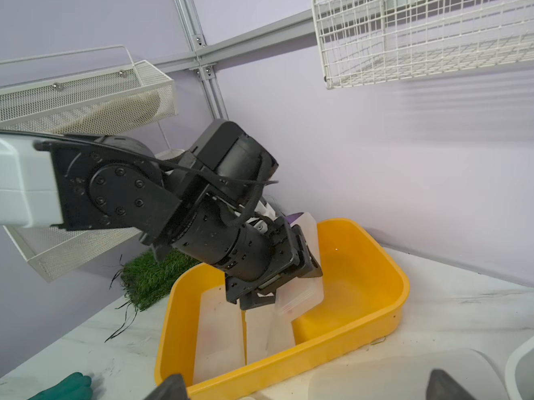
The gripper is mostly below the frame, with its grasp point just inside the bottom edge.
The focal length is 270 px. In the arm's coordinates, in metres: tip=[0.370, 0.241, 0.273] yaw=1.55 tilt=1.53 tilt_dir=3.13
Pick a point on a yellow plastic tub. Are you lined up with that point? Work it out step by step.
Yellow plastic tub: pixel (381, 263)
Where the gripper would land if lowered straight down: below the image
Offset right in the image ≈ 0.094 m
Offset up in the image ≈ 0.303 m
Image right, in the arm's axes = (cos(yaw), sin(yaw)) = (cos(1.55), sin(1.55)) = (0.021, 1.000)
Image up, in the arm's axes = (-sin(yaw), cos(yaw)) = (-1.000, 0.021)
Move = offset right * image right + offset up * image up = 0.094 * (0.021, 1.000) + 0.303 * (-1.000, 0.021) = (-0.301, 0.100) m
Goal = tip + move = (0.370, 0.241) + (-0.301, 0.100) = (0.069, 0.341) m
Length of the move = sqrt((-0.301)^2 + 0.100^2) = 0.317 m
Lined up (within 0.02 m)? 0.317 >= 0.02, so no
